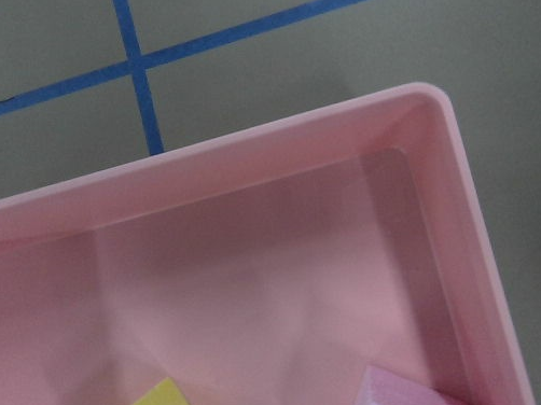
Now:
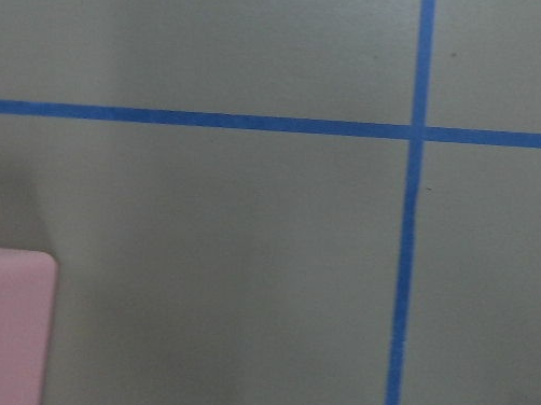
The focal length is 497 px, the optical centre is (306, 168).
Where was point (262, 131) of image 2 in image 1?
out of view
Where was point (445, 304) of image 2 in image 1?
out of view
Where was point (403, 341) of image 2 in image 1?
out of view
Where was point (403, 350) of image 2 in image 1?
out of view
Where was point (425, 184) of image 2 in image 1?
out of view
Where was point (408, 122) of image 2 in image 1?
out of view
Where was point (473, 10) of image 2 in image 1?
out of view
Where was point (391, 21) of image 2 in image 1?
out of view
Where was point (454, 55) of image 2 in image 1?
out of view
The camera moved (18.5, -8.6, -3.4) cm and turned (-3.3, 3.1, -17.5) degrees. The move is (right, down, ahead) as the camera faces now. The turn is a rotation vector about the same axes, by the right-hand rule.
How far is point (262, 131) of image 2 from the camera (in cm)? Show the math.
Match in image 1: out of view, so can't triangulate
Estimated depth ≈ 35.2 cm
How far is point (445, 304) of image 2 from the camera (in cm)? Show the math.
Match in image 1: out of view, so can't triangulate
Estimated depth ≈ 34.2 cm
